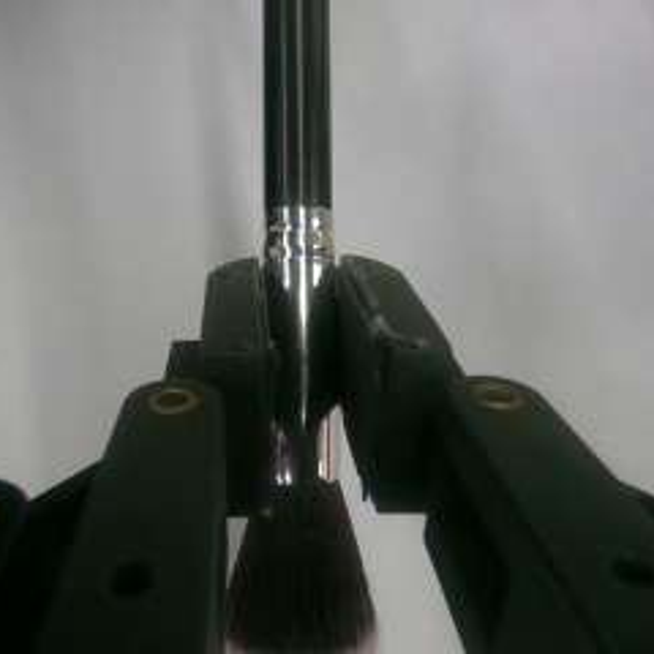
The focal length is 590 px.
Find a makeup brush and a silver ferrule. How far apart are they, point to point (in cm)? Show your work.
Makeup brush: at (301, 609), depth ≈ 8.5 cm
Silver ferrule: at (301, 246), depth ≈ 9.1 cm
Gap in the image plane ≈ 5.3 cm
Depth gap = 9.1 - 8.5 = 0.6 cm
Total distance = √(gap in the image plane² + depth gap²) = √(5.3² + 0.6²) = 5.3 cm
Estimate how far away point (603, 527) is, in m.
0.052
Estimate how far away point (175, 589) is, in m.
0.047
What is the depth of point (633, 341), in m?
0.175
